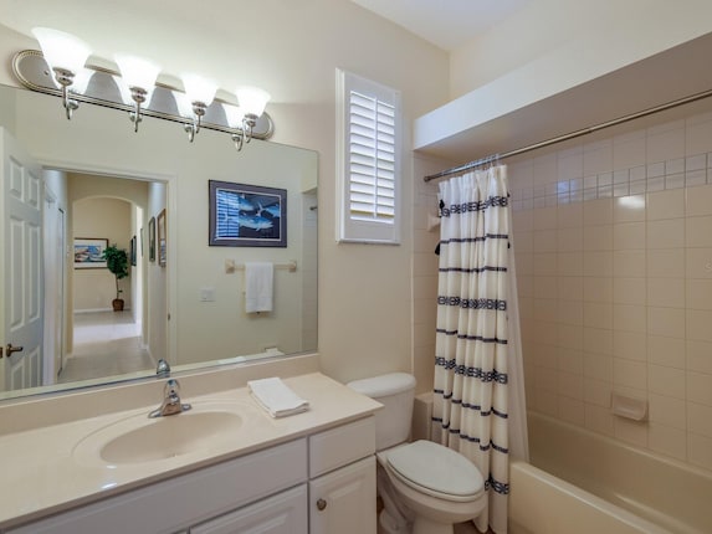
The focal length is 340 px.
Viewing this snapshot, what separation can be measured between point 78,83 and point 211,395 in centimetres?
127

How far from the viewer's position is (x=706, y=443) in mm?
1614

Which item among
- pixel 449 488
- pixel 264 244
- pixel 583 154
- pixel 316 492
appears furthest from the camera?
pixel 583 154

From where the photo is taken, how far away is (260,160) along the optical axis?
1590 mm

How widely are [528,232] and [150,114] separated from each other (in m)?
2.28

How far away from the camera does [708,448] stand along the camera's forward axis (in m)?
1.61

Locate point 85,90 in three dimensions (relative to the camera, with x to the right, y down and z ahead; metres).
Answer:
(-0.97, -0.63, 1.20)

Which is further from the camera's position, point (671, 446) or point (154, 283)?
point (671, 446)

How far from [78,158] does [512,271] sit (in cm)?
189

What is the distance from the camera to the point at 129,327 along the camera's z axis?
1.35 m

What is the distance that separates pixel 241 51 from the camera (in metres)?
1.52

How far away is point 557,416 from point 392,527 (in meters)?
1.28

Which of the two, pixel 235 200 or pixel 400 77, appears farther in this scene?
pixel 400 77

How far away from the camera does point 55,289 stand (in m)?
1.22

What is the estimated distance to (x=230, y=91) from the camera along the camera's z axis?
150 centimetres

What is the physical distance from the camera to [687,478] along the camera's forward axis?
1.62m

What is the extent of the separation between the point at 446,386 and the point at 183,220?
1.57 metres

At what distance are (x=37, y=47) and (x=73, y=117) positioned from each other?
24 cm

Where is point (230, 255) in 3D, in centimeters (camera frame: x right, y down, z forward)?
(-57, -5, 154)

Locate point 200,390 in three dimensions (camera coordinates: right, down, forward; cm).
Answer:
(-65, 52, 141)

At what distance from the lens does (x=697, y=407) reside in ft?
5.40

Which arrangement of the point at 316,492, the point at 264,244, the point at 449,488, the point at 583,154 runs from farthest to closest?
1. the point at 583,154
2. the point at 264,244
3. the point at 449,488
4. the point at 316,492
